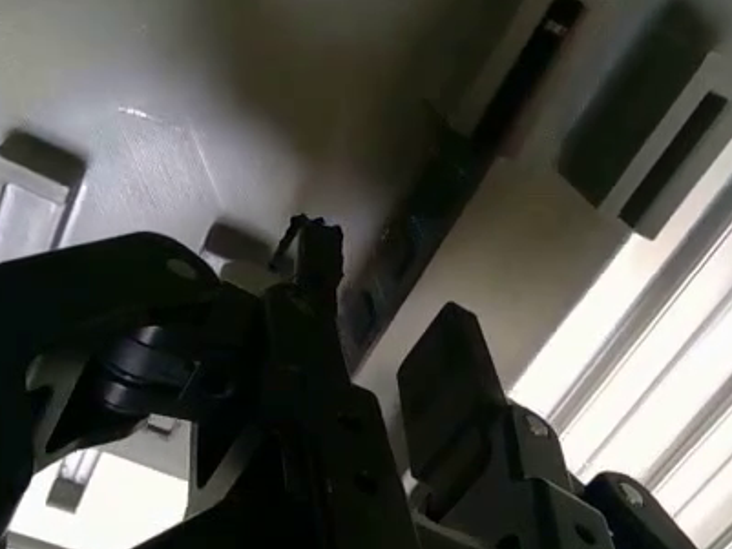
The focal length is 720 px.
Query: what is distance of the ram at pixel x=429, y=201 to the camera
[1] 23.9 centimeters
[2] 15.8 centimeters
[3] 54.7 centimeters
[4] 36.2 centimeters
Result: [2]
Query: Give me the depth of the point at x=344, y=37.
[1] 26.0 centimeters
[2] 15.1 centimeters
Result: [2]
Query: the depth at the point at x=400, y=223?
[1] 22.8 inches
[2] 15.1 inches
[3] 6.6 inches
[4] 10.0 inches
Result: [3]
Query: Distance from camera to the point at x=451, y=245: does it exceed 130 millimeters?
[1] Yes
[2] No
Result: [1]
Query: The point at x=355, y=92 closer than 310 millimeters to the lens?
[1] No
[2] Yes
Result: [2]
